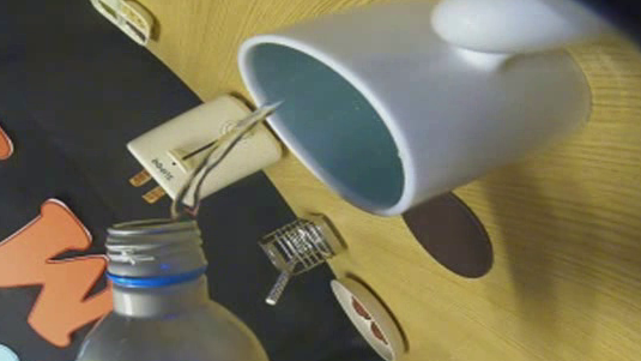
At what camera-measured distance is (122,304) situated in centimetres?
8.9

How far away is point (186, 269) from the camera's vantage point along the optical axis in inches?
3.73

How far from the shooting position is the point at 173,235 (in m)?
0.095

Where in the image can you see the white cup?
(412, 100)

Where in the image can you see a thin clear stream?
(219, 152)

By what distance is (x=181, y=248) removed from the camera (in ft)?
0.313

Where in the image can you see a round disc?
(370, 319)

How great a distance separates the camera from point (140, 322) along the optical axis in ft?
0.286

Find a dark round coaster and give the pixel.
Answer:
(452,234)
